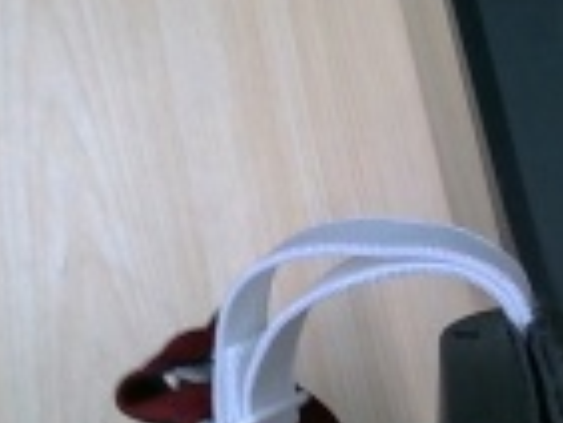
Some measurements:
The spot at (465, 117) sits 27.4 cm from the camera.
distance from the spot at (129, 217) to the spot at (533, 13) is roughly 14.2 cm
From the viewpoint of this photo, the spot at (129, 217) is 28.3 cm away.
